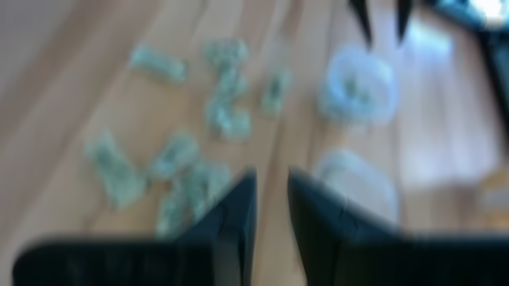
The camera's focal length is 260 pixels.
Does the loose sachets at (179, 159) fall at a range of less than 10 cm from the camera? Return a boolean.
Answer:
False
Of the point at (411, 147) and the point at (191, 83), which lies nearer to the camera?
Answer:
Going with the point at (191, 83).
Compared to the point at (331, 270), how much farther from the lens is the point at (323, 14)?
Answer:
The point at (323, 14) is 35.3 cm farther back.
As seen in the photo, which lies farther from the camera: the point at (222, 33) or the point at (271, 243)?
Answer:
The point at (222, 33) sits farther back.
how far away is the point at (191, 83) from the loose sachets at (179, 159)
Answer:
Looks like 9.4 cm.
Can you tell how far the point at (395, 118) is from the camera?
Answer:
It's roughly 36.9 cm from the lens.
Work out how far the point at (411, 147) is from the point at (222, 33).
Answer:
Estimated: 29.5 cm.
